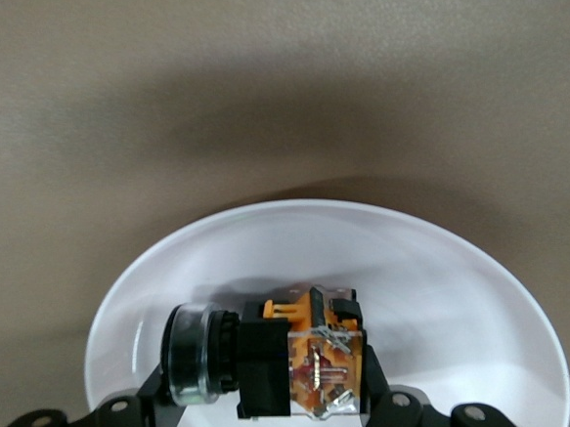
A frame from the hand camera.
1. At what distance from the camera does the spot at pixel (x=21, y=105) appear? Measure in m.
That's 0.134m.
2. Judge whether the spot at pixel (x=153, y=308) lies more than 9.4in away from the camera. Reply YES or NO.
NO
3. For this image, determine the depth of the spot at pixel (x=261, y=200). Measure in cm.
That's 13.7cm.
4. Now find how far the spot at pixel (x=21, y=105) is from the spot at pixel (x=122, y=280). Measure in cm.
They're about 7.1cm apart.
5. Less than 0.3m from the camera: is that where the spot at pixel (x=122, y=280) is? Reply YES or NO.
YES
